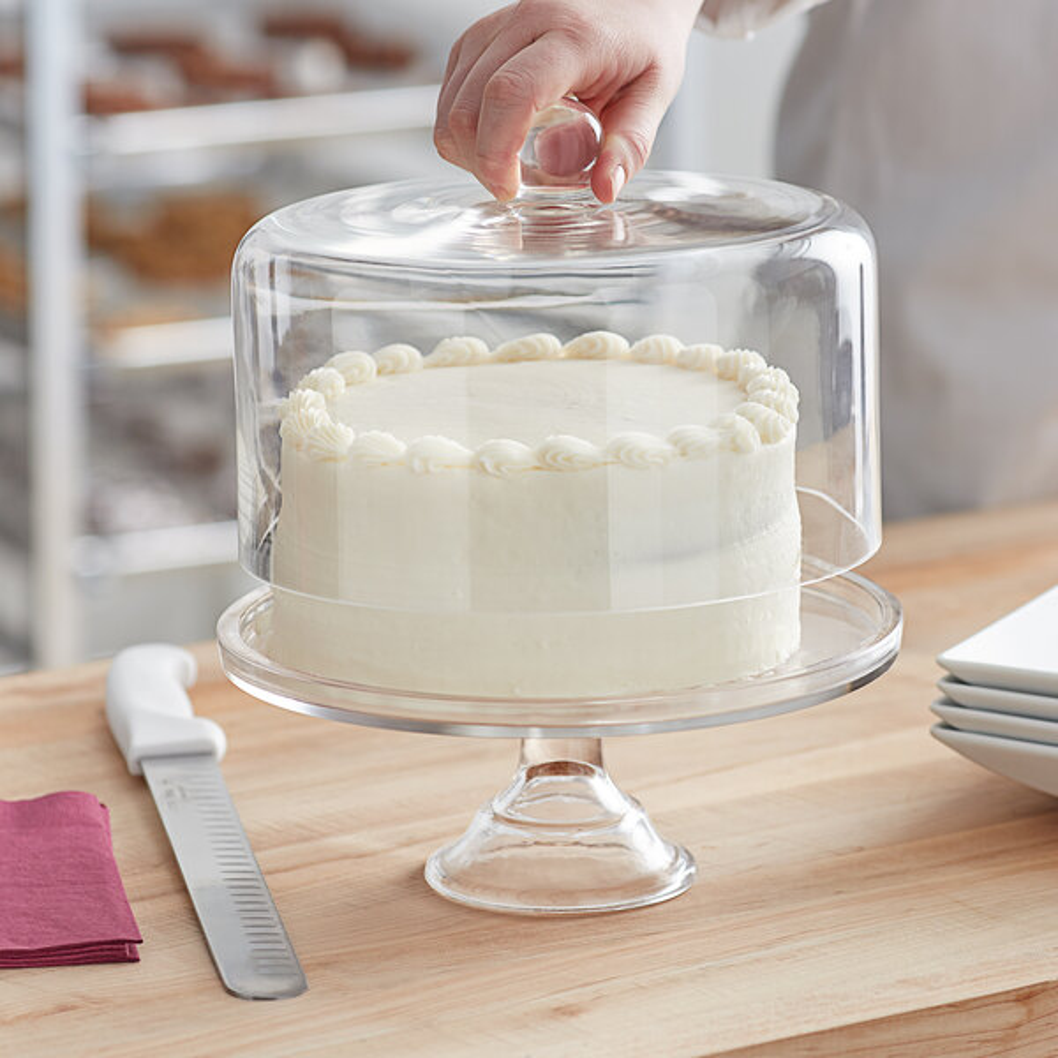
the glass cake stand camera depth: 139 cm
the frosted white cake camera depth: 124 cm
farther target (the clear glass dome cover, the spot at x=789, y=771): The spot at x=789, y=771
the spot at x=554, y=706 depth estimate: 123 cm
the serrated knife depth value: 142 cm
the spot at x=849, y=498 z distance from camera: 138 cm
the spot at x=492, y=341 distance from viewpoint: 133 cm
